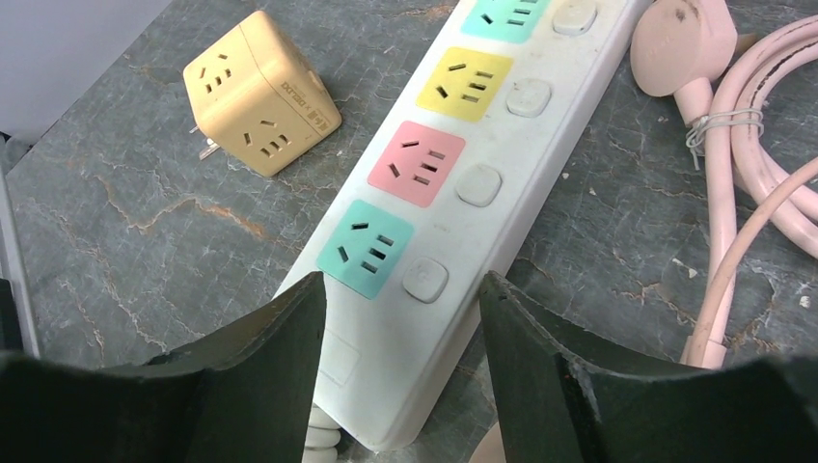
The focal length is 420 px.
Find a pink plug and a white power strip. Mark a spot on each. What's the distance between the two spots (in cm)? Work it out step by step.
Pink plug: pixel (686, 34), depth ≈ 14.9 cm
White power strip: pixel (413, 253), depth ≈ 16.1 cm
Difference in the image plane ≈ 12.7 cm
Depth difference = 16.1 − 14.9 = 1.2 cm
Straight-line distance = √(difference in the image plane² + depth difference²) = √(12.7² + 1.2²) = 12.8 cm
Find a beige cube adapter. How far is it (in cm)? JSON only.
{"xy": [265, 111], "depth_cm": 20.7}
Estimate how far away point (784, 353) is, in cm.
13.3
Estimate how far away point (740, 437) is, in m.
0.04
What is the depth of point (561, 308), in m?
0.16
